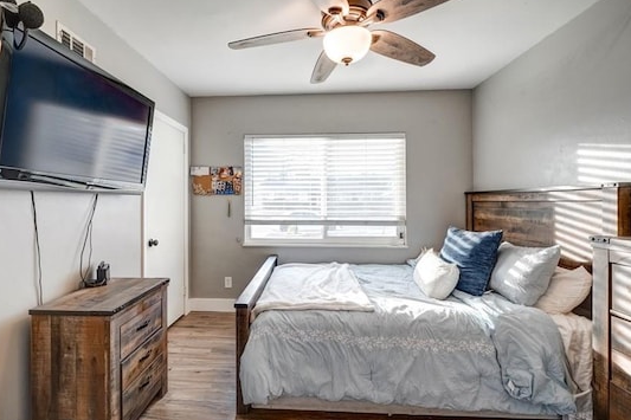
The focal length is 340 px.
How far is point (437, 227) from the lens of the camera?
150 inches

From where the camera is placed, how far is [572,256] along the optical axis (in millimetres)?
2401

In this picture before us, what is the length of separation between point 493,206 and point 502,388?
1.79 m

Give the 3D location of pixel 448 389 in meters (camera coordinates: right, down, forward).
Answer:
(0.75, 1.02, 2.02)

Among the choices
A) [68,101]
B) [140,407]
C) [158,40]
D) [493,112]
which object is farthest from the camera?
[493,112]

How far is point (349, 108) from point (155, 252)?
252 centimetres

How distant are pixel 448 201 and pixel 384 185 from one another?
717mm

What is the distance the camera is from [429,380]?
79.9 inches

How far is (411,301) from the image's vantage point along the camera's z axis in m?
2.38

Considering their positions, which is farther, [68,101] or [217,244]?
[217,244]

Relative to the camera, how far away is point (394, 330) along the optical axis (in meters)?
2.08

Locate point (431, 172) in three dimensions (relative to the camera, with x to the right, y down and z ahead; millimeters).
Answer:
(1271, -425, 3805)

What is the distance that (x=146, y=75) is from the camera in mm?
2743

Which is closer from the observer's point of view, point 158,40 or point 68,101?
point 68,101

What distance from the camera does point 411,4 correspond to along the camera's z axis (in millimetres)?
1610

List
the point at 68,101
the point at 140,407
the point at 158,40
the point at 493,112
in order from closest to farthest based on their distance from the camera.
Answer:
the point at 68,101, the point at 140,407, the point at 158,40, the point at 493,112

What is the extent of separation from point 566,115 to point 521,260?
1.07 metres

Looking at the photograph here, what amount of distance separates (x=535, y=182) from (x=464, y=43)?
1.24 meters

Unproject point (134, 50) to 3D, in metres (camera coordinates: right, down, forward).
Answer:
(-1.45, -1.28, 2.55)

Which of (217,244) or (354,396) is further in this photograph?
(217,244)

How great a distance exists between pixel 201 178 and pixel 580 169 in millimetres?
3402

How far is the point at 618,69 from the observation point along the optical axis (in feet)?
6.66

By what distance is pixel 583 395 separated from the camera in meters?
1.96
